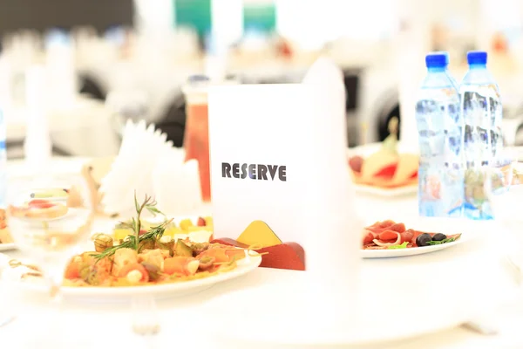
* **closest to lens, pixel (x=344, y=196) or the clear water bottle at (x=478, y=132):** Pixel (x=344, y=196).
* **farther object (the white folded napkin at (x=331, y=201) | the plate of appetizers at (x=404, y=240)):** The plate of appetizers.
* **the white plate at (x=310, y=328) camera distance:** 1.21 meters.
* **pixel (x=477, y=149) z-depth:** 1.68 meters.
